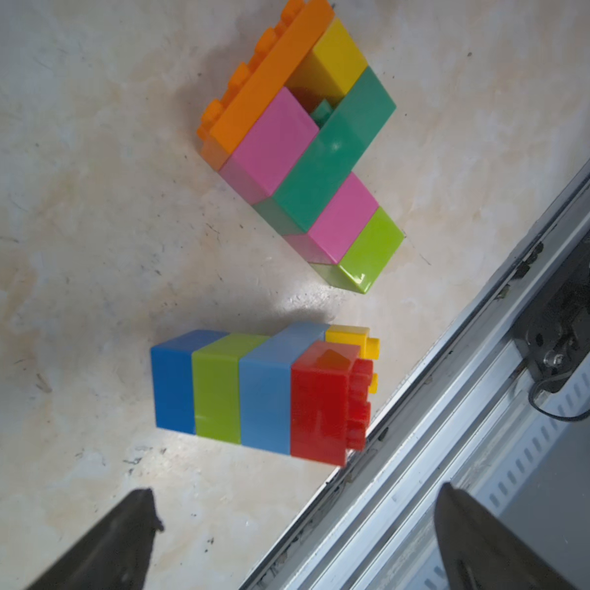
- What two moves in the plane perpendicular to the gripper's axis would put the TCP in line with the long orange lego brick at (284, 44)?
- left: 0.1 cm; up: 11.4 cm
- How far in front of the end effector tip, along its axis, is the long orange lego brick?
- 7.6 cm
